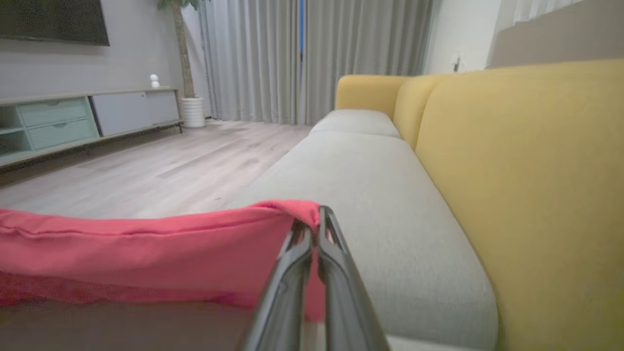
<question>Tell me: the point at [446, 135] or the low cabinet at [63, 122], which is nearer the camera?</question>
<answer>The point at [446, 135].</answer>
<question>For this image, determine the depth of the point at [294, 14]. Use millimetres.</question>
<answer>2902 millimetres.</answer>
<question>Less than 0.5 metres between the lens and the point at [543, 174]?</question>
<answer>Yes.</answer>
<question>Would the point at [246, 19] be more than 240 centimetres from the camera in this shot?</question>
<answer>Yes.</answer>
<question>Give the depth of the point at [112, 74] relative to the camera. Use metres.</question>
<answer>2.158 metres.</answer>
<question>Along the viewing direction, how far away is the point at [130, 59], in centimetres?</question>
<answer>230.6 centimetres.</answer>
